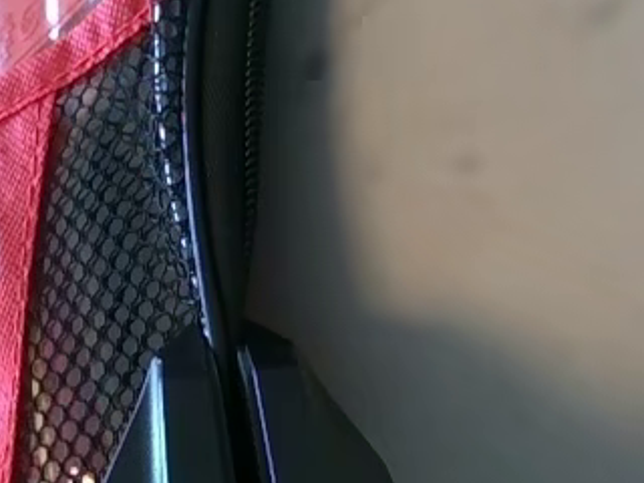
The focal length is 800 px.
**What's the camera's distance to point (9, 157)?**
About 16.7 cm.

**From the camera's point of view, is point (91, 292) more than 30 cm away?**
no

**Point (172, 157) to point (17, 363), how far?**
It comes to 5.9 cm.

